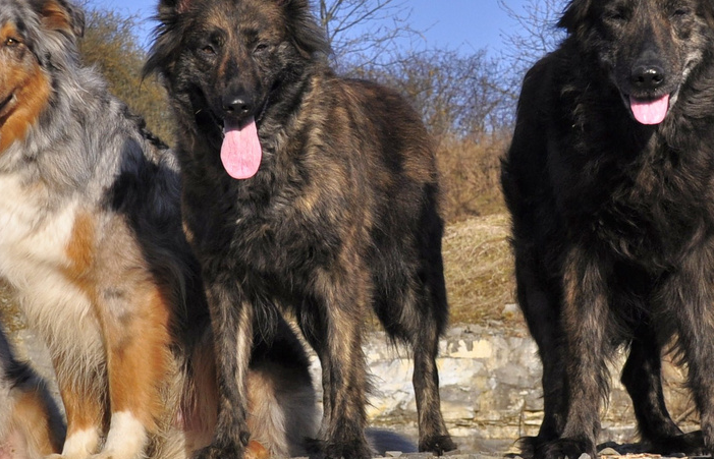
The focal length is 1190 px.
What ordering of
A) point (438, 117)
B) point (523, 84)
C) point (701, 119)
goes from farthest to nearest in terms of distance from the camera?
point (438, 117) > point (523, 84) > point (701, 119)

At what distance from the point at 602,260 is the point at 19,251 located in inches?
120

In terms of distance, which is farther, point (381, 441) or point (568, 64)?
point (381, 441)

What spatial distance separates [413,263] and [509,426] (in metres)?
6.26

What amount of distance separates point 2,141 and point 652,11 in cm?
345

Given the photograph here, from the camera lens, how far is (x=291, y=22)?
20.5 feet

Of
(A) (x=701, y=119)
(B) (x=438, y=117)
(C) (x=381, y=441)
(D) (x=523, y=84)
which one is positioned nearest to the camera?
(A) (x=701, y=119)

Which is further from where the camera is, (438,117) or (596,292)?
(438,117)

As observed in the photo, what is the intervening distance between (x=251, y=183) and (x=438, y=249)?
164cm

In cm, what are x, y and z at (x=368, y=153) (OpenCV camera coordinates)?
(6, -43, 671)

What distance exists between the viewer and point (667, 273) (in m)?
5.95

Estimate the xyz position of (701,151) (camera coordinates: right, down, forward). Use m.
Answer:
(1.68, -0.38, 5.80)

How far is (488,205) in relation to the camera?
19052 millimetres

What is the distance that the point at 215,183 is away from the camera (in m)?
6.16

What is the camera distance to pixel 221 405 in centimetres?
627

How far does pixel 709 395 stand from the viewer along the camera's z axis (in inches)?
234

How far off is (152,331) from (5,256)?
879 mm

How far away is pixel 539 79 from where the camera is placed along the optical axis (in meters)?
6.65

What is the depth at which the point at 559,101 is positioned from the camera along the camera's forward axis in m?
6.09

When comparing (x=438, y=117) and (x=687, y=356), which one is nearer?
(x=687, y=356)

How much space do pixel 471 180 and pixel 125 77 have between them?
744 centimetres

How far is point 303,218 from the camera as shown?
19.9 feet

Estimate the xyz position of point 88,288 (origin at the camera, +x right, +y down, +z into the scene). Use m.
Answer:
(-1.43, 0.31, 6.45)
